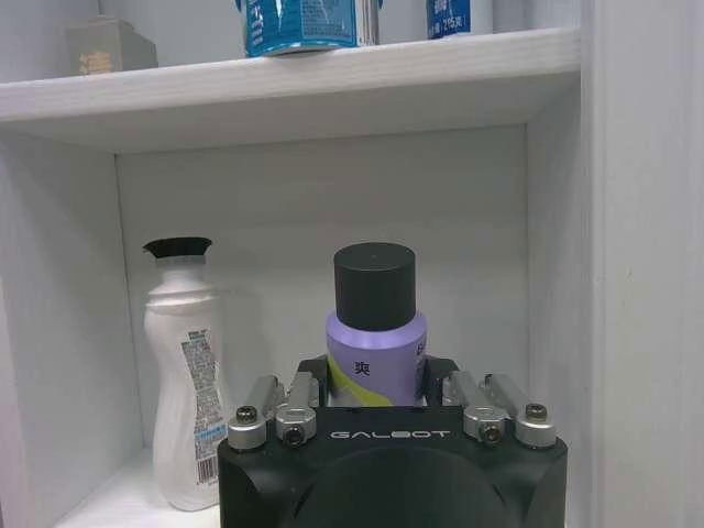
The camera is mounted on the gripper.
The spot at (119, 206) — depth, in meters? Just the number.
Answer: 0.291
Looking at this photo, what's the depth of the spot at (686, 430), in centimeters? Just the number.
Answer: 16.1
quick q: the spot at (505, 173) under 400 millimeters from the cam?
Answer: yes
